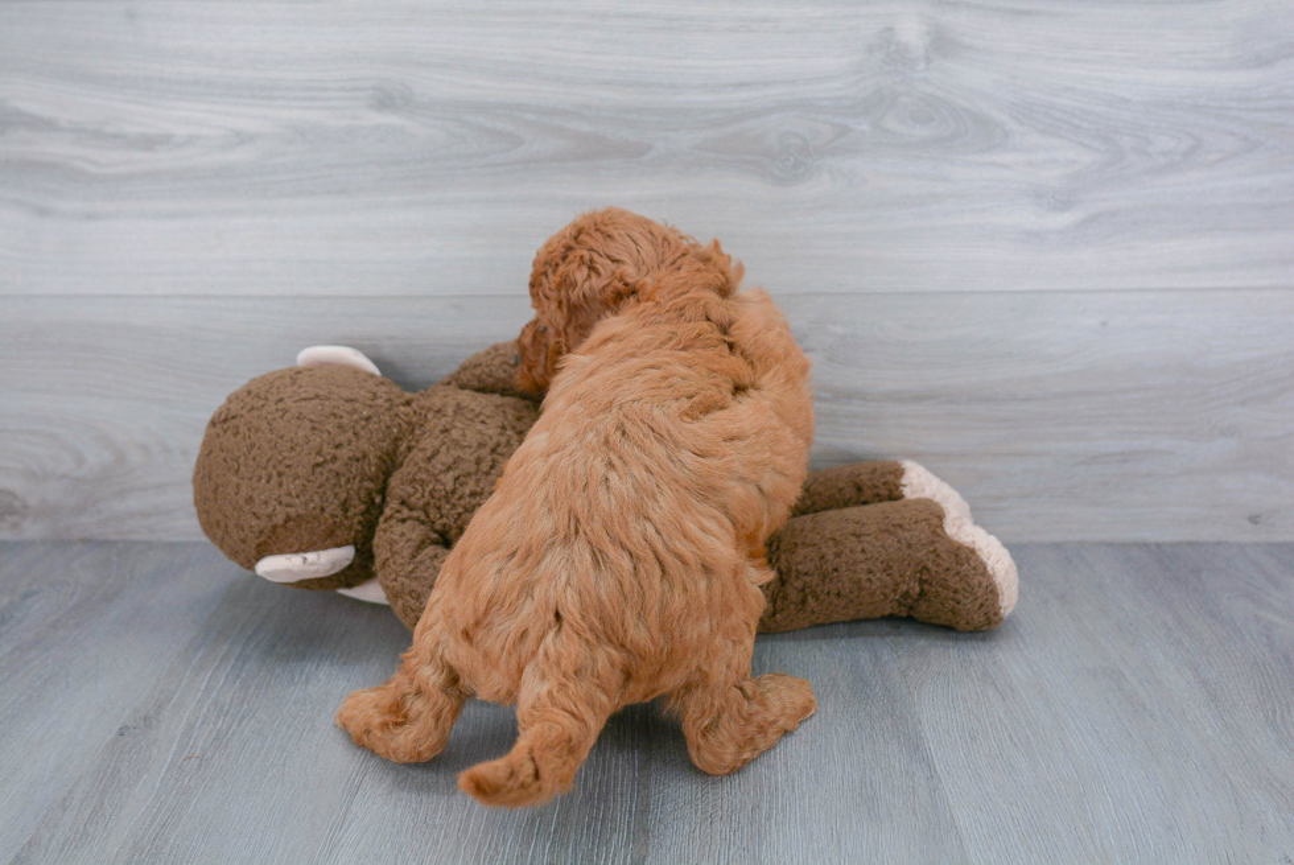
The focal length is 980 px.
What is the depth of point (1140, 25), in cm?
61.2
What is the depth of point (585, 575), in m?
0.445
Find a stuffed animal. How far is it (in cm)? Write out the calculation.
Position in the image: (450, 448)
Endpoints: (200, 454), (1012, 567)
Apparent size = sqrt((1012 - 200)^2 + (567 - 454)^2) = 820 px
Real size ≈ 50.0 cm
Distance = focal length * real size / apparent size = 980 * 50.0 / 820 = 59.8 cm
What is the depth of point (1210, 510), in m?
0.717
